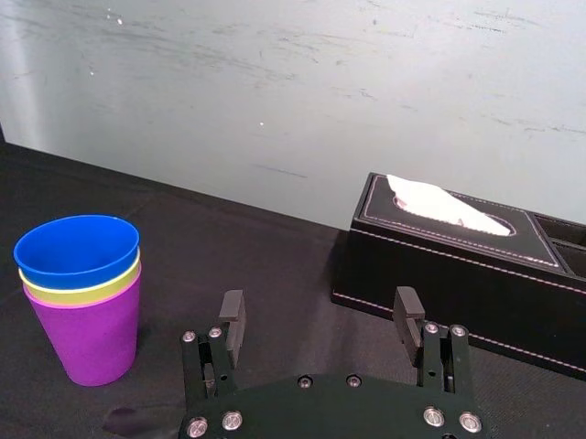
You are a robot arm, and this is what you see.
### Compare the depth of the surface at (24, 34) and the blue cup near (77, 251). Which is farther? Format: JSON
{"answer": "surface at (24, 34)"}

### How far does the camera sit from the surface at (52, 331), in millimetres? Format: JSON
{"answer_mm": 206}

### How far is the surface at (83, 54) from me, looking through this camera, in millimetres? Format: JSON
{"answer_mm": 766}

